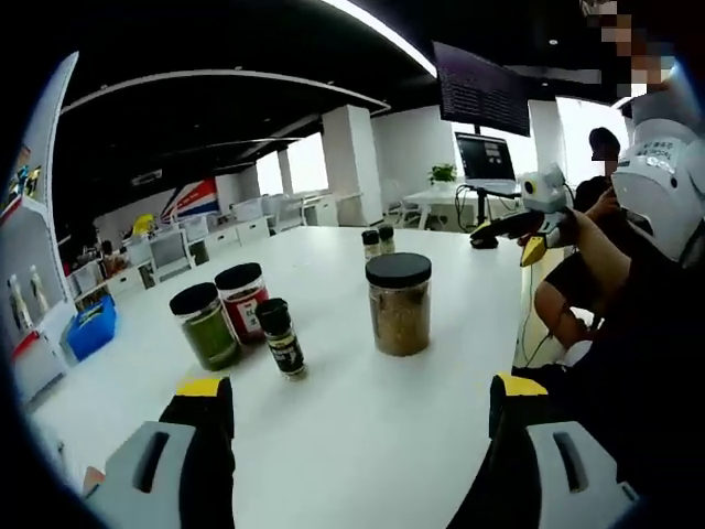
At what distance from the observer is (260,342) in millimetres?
362

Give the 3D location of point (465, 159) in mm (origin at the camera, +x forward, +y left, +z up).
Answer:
(842, -444, 463)

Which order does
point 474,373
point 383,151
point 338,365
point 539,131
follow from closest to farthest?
1. point 474,373
2. point 338,365
3. point 539,131
4. point 383,151

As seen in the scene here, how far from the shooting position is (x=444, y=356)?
287 millimetres

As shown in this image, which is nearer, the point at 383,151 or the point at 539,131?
the point at 539,131

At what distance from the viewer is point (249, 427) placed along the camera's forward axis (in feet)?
0.666

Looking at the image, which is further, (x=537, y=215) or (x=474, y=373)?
(x=537, y=215)

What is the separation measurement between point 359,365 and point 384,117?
565.7 centimetres

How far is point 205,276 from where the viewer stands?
0.749 m

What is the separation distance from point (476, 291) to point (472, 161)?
70.6cm

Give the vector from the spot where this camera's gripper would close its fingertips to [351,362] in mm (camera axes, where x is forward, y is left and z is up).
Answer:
(181, 10, -79)

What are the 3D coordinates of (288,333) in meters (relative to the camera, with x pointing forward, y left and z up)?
(0.258, 0.085, -0.076)

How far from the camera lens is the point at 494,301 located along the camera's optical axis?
1.264ft

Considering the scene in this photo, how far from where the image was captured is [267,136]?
478.5 cm

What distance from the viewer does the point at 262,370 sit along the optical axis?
297 mm

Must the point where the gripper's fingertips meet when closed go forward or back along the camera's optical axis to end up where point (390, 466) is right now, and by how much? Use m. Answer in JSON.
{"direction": "forward", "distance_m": 0.032}

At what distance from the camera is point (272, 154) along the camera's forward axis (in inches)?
220.66

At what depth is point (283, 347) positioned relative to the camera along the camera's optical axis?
10.14 inches

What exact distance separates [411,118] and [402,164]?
1116mm

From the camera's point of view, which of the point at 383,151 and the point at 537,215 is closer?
the point at 537,215

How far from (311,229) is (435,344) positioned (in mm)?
1049

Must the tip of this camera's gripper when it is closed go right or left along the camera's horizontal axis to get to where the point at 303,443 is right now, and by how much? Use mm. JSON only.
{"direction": "left", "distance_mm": 57}

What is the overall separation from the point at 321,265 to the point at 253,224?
2.120 m

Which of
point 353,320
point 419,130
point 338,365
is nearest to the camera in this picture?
point 338,365

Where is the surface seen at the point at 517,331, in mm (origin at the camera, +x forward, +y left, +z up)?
(297, -245, -98)

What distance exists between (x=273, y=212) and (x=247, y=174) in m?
5.071

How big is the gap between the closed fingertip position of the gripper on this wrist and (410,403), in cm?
15.5
